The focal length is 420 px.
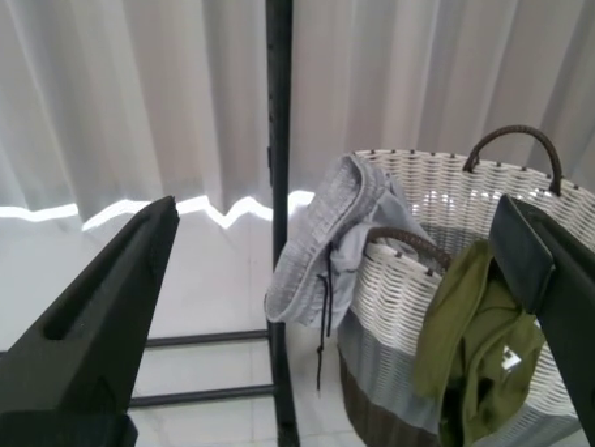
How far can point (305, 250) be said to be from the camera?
0.555 m

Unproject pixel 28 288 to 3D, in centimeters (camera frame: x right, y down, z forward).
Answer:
(-68.7, 16.5, 108.1)

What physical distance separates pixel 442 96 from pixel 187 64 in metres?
0.740

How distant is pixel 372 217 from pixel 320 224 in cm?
6.7

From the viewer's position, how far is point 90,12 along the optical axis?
3.408 feet

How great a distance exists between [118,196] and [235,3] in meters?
0.688

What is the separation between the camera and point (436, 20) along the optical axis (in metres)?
1.124

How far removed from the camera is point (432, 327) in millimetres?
444

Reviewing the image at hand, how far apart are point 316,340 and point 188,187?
0.677 meters

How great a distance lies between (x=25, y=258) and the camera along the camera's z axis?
1.172m

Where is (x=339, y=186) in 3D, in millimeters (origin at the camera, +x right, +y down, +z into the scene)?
(52, -46, 525)

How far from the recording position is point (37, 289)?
107.8cm

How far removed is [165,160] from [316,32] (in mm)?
576

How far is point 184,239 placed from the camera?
1.249 metres

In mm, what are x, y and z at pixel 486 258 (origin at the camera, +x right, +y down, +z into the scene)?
(181, 33, 405)

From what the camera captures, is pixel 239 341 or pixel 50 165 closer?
pixel 239 341

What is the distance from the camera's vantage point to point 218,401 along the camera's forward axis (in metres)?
0.832

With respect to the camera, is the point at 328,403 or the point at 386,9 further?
the point at 386,9

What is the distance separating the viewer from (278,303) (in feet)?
1.955

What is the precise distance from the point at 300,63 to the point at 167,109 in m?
0.395

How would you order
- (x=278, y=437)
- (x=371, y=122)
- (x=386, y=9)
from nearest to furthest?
(x=278, y=437) < (x=386, y=9) < (x=371, y=122)

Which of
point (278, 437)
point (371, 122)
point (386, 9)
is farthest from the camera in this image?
point (371, 122)

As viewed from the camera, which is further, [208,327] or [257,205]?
[257,205]
